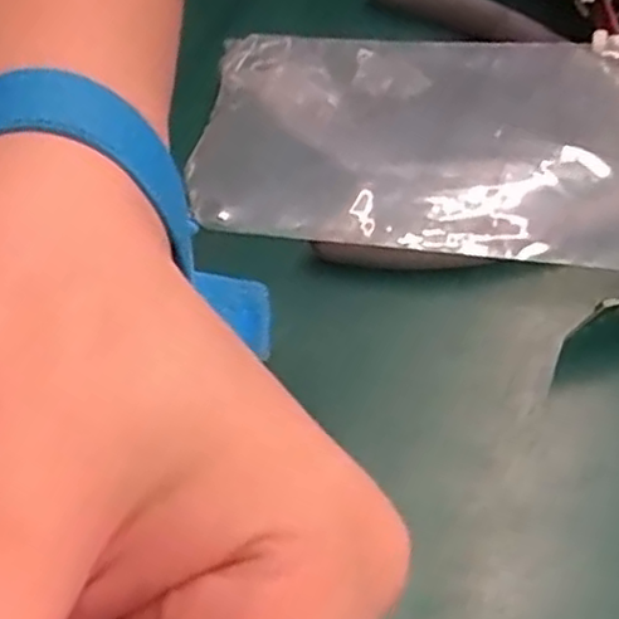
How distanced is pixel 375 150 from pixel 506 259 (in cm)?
4.6

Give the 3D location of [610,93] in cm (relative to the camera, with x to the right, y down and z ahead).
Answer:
(8.5, -6.1, 24.1)

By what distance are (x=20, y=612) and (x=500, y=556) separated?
0.408 ft

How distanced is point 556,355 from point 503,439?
27 mm

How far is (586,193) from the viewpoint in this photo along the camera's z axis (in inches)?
8.70

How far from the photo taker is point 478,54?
0.245m

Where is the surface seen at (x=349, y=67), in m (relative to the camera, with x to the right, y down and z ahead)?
(0.012, -0.071, 0.249)

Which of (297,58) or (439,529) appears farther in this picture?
(297,58)

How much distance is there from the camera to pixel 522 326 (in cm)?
21.3

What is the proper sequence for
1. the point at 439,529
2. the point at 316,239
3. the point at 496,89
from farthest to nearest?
the point at 496,89, the point at 316,239, the point at 439,529

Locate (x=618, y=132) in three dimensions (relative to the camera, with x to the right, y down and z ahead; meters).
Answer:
(0.084, -0.048, 0.232)

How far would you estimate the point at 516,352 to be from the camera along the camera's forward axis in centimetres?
20.9

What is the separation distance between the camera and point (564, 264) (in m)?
0.214

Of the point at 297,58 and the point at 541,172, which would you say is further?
the point at 297,58

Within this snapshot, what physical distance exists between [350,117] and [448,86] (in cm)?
2.9

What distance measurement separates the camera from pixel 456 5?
0.870 ft

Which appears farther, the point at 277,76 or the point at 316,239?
the point at 277,76

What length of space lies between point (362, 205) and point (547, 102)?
0.063 m

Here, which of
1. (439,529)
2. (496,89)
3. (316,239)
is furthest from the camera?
(496,89)

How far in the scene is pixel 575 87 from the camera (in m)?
0.241

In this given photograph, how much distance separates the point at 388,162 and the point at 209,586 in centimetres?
15.6

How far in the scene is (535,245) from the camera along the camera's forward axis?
0.691 ft

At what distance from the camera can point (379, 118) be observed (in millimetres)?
236
